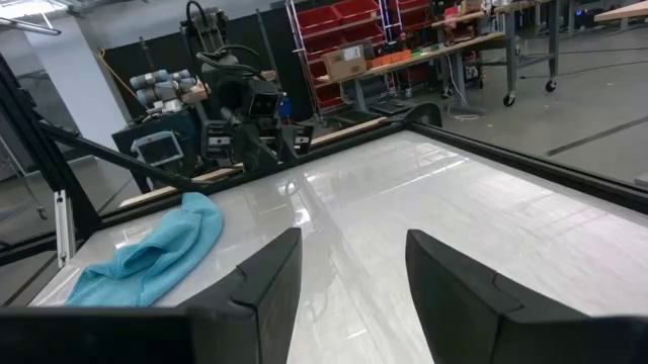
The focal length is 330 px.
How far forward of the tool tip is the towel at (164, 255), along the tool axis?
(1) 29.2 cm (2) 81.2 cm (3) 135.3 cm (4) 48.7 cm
(1)
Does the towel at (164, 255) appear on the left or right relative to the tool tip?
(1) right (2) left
(2)
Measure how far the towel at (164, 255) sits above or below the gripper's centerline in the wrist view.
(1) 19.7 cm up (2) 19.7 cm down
(2)
